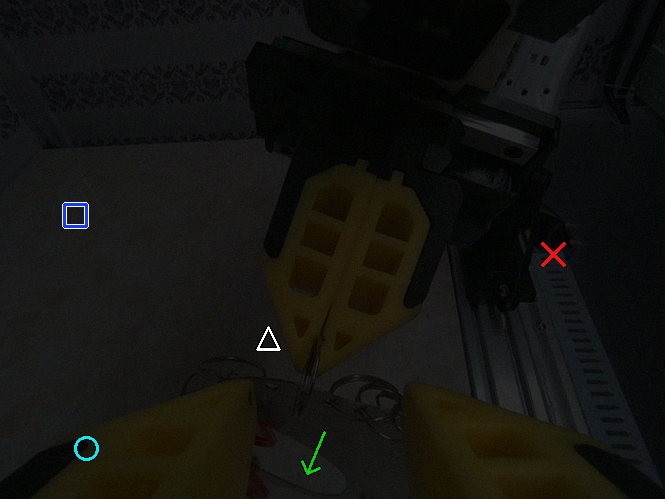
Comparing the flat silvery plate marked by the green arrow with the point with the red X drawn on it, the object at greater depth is the point with the red X drawn on it.
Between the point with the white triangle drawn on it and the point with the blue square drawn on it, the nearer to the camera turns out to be the point with the white triangle drawn on it.
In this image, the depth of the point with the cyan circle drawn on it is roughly 6.3 centimeters.
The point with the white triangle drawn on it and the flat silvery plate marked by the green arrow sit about 14.1 centimeters from each other.
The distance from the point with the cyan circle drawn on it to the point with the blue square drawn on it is 65.2 centimeters.
